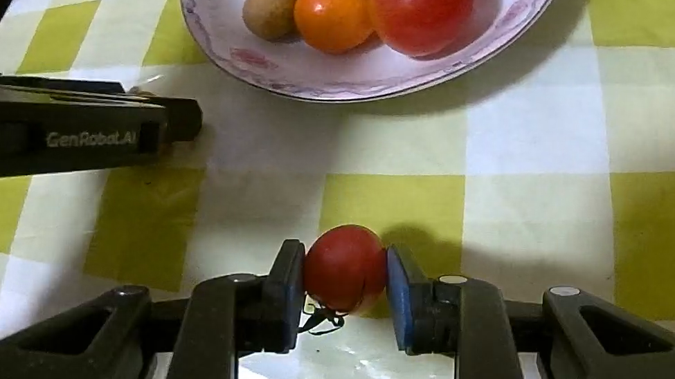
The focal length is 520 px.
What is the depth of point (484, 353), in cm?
7.1
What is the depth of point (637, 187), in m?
0.169
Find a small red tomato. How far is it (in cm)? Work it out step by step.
Location: (343, 264)
Edges: (345, 225), (345, 312)
Size in pixels = 312 - 225 = 87 px
Physical size ~ 2.4 cm
Distance = focal length * physical size / size in pixels = 520 * 2.4 / 87 = 14.3 cm
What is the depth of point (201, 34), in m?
0.215
